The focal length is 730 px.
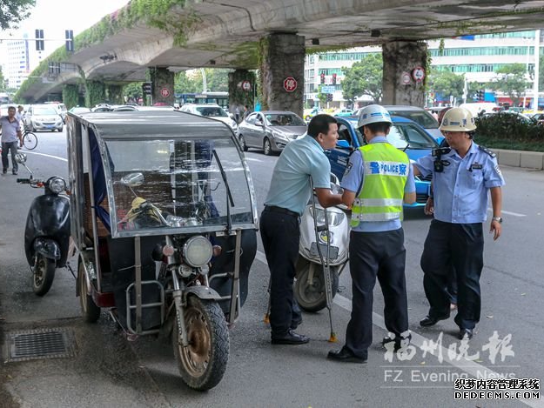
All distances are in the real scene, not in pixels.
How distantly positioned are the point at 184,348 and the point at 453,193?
2.49m

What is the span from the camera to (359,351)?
5.20m

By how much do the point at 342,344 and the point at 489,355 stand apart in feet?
3.62

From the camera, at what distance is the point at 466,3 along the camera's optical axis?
790 inches

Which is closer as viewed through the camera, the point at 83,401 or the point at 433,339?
the point at 83,401

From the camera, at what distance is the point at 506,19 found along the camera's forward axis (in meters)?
24.0

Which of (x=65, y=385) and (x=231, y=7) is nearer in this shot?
(x=65, y=385)

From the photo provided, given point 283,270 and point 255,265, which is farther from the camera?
point 255,265

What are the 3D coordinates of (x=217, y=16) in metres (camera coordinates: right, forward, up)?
(-2.12, 28.06, 7.27)

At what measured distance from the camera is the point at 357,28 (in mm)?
26287

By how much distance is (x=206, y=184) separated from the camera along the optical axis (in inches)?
213

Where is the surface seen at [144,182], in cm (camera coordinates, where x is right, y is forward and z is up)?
(-93, 531, 16)

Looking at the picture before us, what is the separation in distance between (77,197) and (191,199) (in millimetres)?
1393

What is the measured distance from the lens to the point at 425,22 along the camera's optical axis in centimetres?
2413

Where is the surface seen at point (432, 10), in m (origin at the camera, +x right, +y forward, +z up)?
(4.68, 21.20, 5.67)

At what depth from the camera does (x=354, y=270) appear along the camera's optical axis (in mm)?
5212

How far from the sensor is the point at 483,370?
5.10 metres

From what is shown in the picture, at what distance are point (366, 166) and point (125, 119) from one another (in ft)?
6.22

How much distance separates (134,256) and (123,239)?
0.14 m

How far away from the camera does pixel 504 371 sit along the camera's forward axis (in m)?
5.07

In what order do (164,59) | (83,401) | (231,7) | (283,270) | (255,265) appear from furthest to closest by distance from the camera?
1. (164,59)
2. (231,7)
3. (255,265)
4. (283,270)
5. (83,401)

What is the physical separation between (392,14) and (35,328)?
721 inches

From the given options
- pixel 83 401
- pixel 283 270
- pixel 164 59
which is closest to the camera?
pixel 83 401
